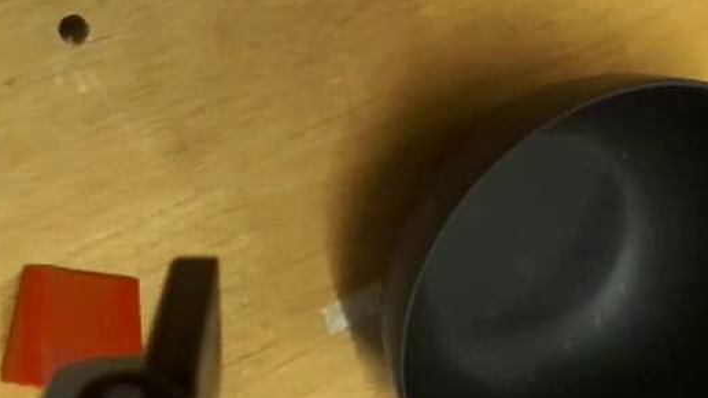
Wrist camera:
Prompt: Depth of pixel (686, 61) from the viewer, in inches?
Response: Maybe 16.1 inches.

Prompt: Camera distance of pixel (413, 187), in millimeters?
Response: That's 385 millimeters.

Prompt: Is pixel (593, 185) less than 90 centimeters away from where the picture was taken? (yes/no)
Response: Yes

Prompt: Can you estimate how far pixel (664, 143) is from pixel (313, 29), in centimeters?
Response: I get 14.9 centimeters.

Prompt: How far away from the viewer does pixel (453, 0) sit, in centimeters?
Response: Roughly 36.1 centimeters.

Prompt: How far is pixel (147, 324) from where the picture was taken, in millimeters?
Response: It's 360 millimeters away.

